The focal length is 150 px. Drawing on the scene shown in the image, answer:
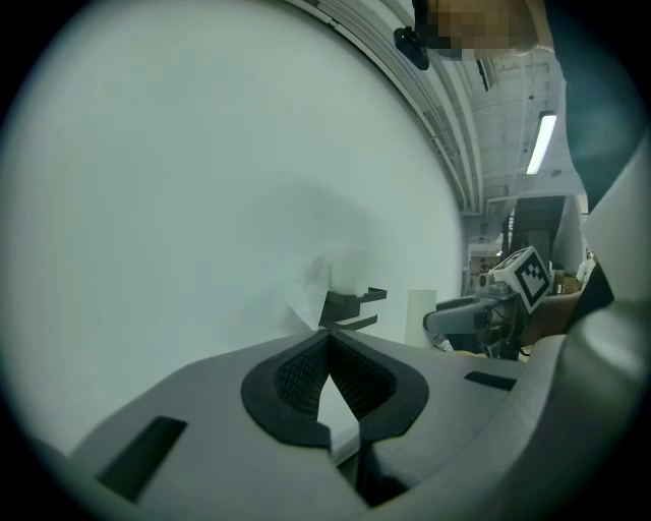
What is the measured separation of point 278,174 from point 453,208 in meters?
3.032

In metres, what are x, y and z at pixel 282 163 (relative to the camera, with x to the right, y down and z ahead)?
(-0.100, -0.214, 0.304)

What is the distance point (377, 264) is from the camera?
0.524 m

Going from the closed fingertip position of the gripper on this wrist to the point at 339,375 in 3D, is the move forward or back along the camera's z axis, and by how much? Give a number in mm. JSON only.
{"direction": "back", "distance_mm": 25}

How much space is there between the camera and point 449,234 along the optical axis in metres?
1.624

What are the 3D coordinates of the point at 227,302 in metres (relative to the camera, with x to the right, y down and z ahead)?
(-0.180, 0.079, 0.243)

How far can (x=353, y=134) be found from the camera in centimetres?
45.6

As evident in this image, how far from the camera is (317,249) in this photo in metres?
0.365

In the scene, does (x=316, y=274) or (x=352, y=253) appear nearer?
(x=316, y=274)

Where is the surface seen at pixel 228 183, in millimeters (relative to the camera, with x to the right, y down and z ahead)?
(-183, -140, 240)

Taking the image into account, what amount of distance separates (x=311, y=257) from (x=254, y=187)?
0.637ft

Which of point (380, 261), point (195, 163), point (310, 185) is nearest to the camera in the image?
point (195, 163)

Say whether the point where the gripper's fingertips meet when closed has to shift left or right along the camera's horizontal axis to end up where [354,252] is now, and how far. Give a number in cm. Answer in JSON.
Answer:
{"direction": "right", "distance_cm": 7.3}

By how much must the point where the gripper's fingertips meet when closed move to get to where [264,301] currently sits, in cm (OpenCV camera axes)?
(-13.1, 3.2, 17.6)

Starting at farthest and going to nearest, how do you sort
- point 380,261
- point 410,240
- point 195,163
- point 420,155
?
point 420,155 → point 410,240 → point 380,261 → point 195,163

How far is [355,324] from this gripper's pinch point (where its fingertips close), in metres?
0.248

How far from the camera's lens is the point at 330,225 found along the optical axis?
388 mm

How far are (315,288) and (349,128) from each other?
1.800ft

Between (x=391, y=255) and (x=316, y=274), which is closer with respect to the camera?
(x=316, y=274)

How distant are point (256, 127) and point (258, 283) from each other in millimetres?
340

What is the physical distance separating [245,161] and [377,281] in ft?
1.687

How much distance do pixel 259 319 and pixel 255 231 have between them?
0.564 ft

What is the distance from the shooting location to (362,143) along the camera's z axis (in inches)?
19.11

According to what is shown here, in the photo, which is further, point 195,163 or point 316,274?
point 316,274

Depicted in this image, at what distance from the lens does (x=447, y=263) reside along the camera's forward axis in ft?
4.772

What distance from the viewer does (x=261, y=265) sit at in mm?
284

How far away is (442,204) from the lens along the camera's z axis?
145.3 centimetres
